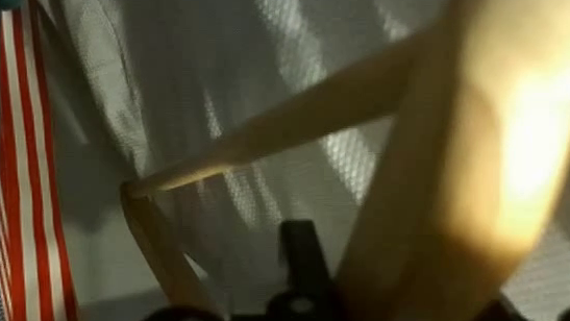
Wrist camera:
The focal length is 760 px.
the spot at 64,140 distance from lens (inches): 18
the spot at 34,97 to the spot at 64,140 dist (inches): 2
the spot at 270,27 camera range (inches): 10
closer: the spot at 34,97 or the spot at 450,104: spot at 450,104
camera-to-spot at 45,264 distance (inches): 15
the spot at 217,46 depth (inches): 12
estimated depth of the spot at 94,197 (inches): 17
